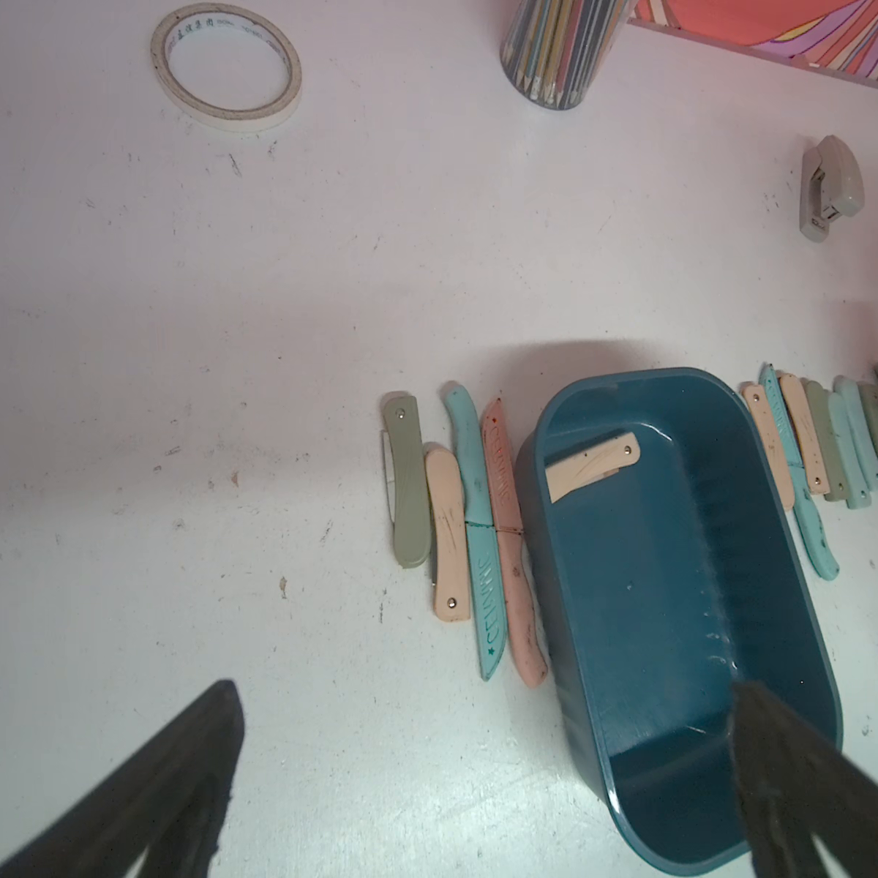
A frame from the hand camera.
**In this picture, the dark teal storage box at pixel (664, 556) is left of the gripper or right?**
Pretty sure it's right.

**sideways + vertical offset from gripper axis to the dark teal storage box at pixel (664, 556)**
The gripper should go 131 millimeters right and 140 millimeters down.

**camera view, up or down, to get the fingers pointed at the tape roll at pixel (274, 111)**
It's up.

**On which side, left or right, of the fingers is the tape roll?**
Left, as far as I can tell.

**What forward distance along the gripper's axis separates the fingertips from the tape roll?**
326 millimeters along the approach axis.

